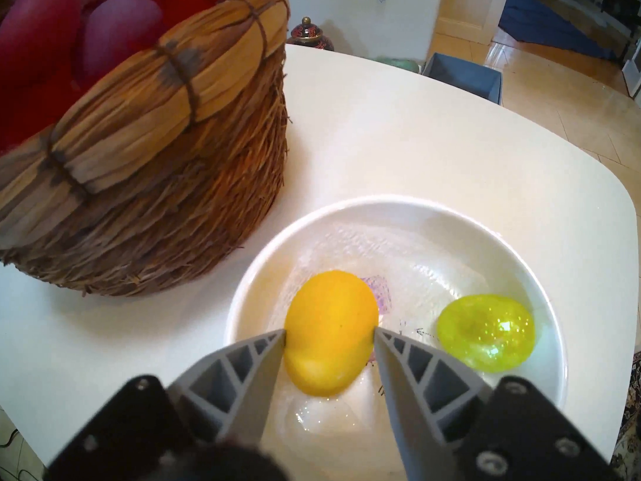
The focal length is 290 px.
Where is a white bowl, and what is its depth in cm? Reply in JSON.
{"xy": [423, 255], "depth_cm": 15.4}
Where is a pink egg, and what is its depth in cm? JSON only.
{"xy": [125, 24], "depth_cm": 9.3}
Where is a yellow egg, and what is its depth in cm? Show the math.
Position in the image: (332, 316)
Edge pixels: (316, 396), (341, 271)
Size in the image = √((341 − 316)² + (396 − 271)²) = 127 px
Physical size ≈ 5.6 cm
Depth = focal length × physical size ÷ size in the image = 290 × 5.6 ÷ 127 = 12.8 cm
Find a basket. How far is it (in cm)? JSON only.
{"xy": [159, 170], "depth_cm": 9.3}
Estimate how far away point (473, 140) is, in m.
0.238
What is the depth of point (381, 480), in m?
0.111
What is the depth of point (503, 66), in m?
1.846
